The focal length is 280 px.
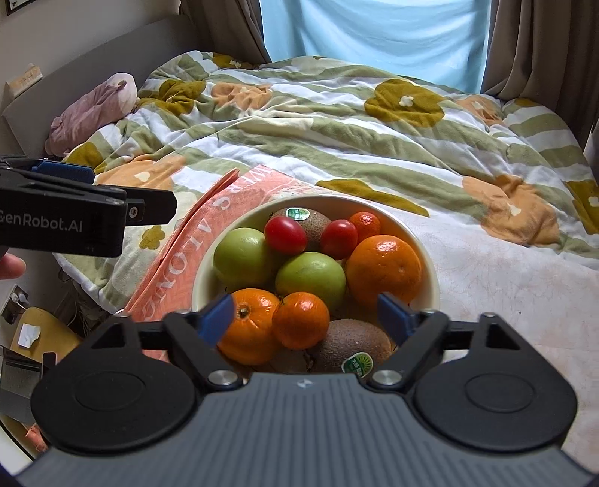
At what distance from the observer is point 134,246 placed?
0.550 metres

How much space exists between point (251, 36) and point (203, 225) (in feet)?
4.363

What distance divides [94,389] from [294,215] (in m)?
0.215

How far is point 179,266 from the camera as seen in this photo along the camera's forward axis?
27.1 cm

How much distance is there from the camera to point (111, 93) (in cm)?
71.6

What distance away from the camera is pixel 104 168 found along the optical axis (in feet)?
2.183

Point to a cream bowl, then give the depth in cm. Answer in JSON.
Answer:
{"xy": [434, 277], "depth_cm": 20.5}

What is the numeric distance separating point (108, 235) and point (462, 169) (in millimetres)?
732

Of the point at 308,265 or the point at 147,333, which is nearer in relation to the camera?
the point at 147,333

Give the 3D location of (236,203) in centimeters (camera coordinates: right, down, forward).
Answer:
(-7.9, -3.2, 32.6)

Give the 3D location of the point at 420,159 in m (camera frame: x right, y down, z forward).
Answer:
(0.296, -0.178, 0.644)

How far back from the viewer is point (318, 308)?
165mm

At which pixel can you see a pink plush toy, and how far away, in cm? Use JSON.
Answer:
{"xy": [94, 112], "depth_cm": 70.2}

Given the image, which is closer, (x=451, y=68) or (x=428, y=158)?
(x=428, y=158)

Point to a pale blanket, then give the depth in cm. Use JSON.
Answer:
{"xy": [505, 285], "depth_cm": 22.6}

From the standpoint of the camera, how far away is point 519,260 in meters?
0.243

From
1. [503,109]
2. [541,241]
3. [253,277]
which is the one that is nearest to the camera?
[253,277]

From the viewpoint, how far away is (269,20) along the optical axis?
1192 mm

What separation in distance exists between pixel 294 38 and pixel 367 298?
151.4 cm

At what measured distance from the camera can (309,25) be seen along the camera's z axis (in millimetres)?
1168
